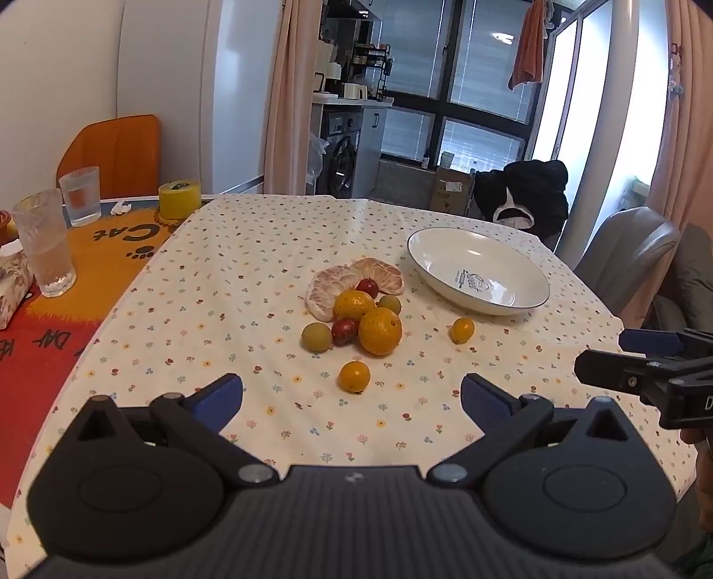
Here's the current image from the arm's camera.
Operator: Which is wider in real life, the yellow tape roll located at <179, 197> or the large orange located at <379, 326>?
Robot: yellow tape roll
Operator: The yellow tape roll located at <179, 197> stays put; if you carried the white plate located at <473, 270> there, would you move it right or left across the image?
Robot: left
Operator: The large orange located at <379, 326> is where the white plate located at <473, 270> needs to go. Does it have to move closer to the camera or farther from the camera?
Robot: closer
